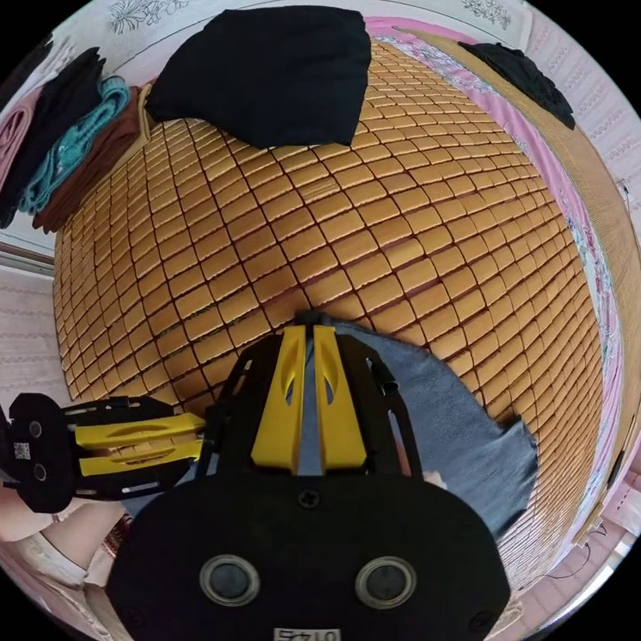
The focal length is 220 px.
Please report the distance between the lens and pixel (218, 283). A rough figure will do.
23 centimetres

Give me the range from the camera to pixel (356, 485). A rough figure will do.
5 centimetres

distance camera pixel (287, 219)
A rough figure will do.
23 centimetres

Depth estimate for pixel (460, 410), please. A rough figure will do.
22 centimetres

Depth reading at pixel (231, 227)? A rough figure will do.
23 centimetres

